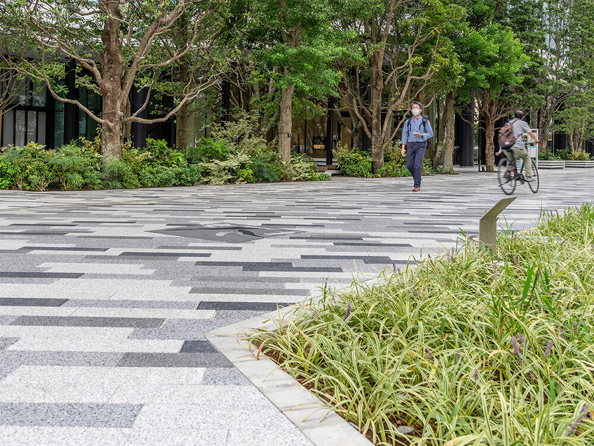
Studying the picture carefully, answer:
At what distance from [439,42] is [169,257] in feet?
70.4

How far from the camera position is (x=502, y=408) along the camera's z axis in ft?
7.20

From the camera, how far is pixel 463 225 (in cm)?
920

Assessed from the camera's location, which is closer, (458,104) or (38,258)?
(38,258)

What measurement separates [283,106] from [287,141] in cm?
126

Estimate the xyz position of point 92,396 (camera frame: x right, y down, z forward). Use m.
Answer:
(-0.91, 0.77, 2.75)

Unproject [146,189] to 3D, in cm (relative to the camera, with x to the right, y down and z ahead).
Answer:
(-417, -93, 1708)

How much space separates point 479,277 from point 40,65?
1808cm

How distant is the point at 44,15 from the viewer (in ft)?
62.3

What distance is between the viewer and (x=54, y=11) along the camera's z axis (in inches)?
631

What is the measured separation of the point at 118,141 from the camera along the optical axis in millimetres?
18000

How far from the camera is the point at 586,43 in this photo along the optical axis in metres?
39.6

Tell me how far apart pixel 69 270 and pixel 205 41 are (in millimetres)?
16761

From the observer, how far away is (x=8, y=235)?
25.6 ft

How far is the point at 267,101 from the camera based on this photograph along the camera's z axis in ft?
75.6

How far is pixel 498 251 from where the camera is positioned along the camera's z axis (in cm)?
532

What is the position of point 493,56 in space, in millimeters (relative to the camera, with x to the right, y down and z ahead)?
(8969, -7589, 28078)

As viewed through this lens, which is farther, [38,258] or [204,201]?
[204,201]

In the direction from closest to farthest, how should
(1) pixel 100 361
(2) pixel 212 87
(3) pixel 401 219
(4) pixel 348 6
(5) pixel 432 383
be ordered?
(5) pixel 432 383
(1) pixel 100 361
(3) pixel 401 219
(4) pixel 348 6
(2) pixel 212 87

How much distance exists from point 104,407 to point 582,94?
45057mm

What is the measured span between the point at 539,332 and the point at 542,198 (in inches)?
511

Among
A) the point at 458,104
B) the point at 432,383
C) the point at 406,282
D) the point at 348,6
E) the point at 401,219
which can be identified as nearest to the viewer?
the point at 432,383

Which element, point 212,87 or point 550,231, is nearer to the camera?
point 550,231
